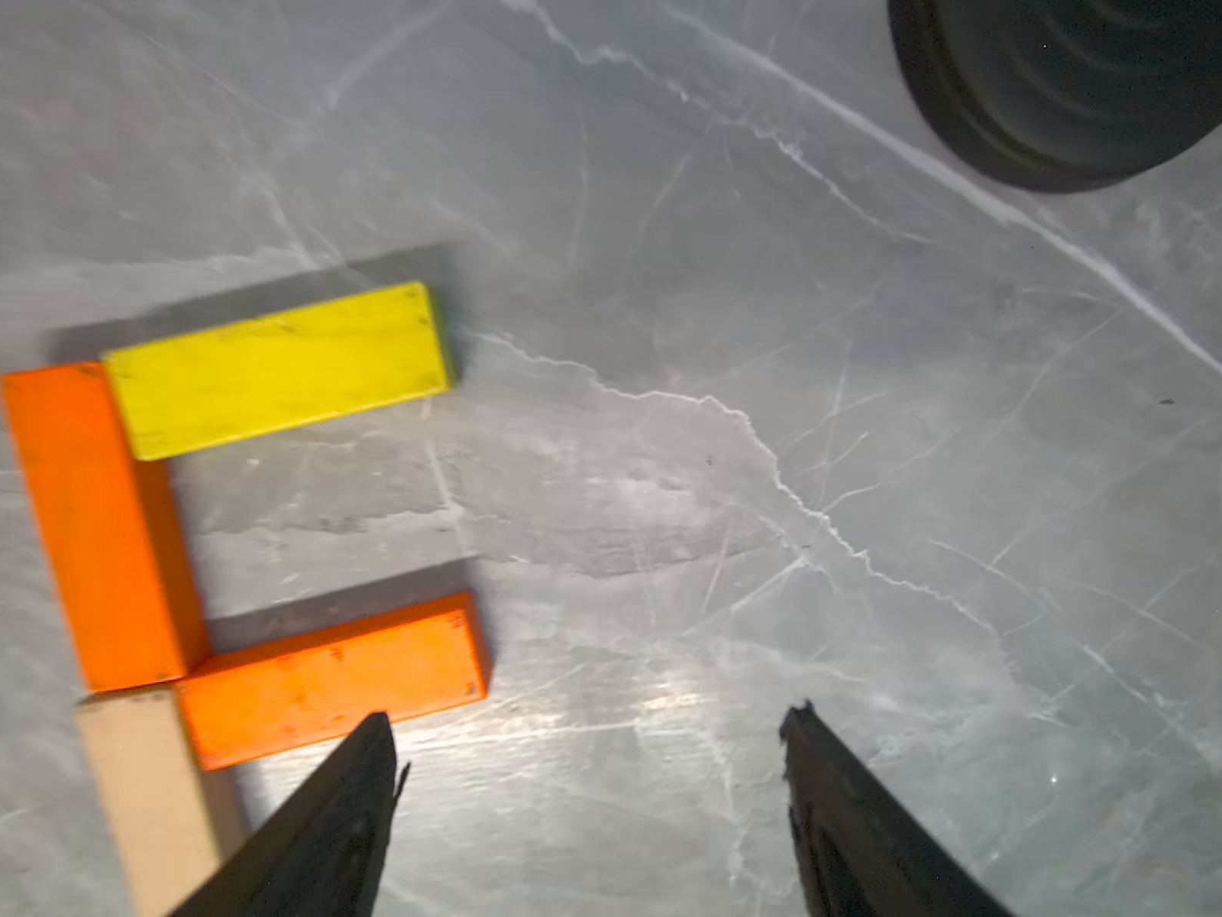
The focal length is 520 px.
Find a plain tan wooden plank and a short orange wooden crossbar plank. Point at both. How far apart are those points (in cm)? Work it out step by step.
Plain tan wooden plank: at (172, 807), depth ~ 16.1 cm
Short orange wooden crossbar plank: at (279, 695), depth ~ 15.8 cm
Offset across the image ~ 4.9 cm
Depth offset = 16.1 - 15.8 = 0.3 cm
Total distance = sqrt(offset across the image**2 + depth offset**2) = sqrt(4.9**2 + 0.3**2) = 4.9 cm
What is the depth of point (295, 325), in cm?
14.3
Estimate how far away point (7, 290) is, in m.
0.153
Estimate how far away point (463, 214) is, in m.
0.156
